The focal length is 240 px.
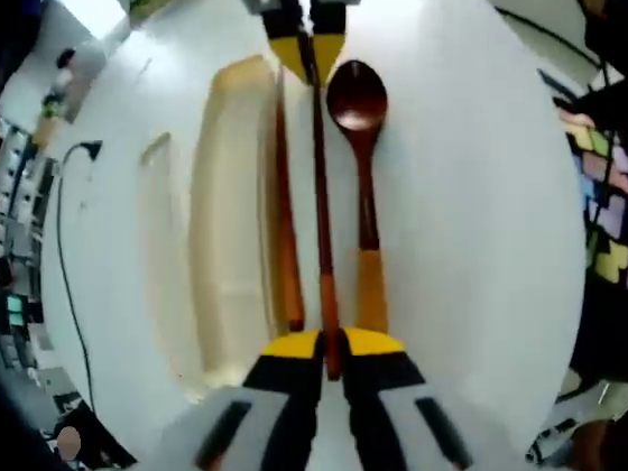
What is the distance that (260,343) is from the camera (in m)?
0.129

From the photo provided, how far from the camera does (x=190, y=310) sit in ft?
0.482

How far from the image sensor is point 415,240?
118mm

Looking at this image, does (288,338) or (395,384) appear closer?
(395,384)

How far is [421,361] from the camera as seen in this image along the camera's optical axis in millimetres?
107

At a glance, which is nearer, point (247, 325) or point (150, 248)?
point (247, 325)

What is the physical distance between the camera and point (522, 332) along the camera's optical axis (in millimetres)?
92

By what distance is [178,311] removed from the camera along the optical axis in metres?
0.150

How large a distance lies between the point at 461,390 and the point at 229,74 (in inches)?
11.45

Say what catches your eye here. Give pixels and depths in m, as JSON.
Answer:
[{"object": "chopstick", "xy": [319, 208], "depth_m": 0.130}, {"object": "cutlery case", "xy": [229, 208], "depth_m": 0.147}]

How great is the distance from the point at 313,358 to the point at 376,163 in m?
0.108

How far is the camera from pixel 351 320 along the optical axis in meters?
0.121

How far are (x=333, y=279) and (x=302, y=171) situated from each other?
0.068 m

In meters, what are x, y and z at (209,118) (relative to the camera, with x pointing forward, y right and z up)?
(0.152, -0.083, 0.089)

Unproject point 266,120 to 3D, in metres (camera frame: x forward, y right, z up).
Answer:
(0.153, -0.036, 0.082)

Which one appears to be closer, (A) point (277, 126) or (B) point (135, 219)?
(A) point (277, 126)

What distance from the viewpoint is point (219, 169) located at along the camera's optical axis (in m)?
0.154

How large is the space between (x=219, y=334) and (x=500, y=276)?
0.176 m
